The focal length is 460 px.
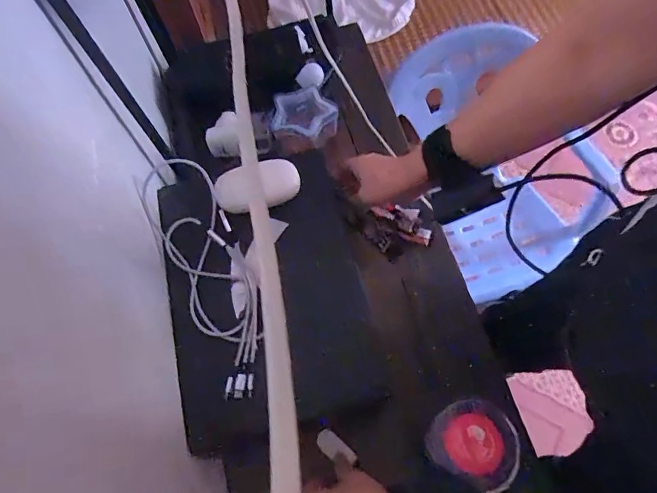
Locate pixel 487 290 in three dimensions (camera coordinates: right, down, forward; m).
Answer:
(0.318, 0.088, 0.919)

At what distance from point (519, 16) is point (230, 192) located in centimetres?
118.5

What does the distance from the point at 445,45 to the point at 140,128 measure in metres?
0.563

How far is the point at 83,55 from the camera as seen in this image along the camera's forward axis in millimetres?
419

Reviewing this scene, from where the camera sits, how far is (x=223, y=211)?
509 millimetres

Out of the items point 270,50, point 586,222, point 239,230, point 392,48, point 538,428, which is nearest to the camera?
point 239,230

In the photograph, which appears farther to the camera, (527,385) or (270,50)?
(527,385)

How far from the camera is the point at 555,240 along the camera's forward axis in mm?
954

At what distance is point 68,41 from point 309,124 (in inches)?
10.16

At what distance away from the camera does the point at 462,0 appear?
1.228 m

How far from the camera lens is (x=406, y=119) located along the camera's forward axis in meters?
0.870

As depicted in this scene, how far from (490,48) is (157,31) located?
1.882 ft

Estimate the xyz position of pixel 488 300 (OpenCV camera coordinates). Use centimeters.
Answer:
(31.8, 10.7, 91.1)

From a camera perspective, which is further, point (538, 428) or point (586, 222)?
point (538, 428)

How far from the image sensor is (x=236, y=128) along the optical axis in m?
0.658

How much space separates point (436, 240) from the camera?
629 mm

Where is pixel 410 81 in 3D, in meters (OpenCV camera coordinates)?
(0.150, -0.301, 0.836)

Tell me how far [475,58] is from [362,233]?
45.8 cm

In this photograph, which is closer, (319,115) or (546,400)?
(319,115)

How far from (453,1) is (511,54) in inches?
18.73

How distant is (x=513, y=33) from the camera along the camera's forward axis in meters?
0.827

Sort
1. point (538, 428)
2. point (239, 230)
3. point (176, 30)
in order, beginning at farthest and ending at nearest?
point (538, 428), point (176, 30), point (239, 230)

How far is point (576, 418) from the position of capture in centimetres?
103.2
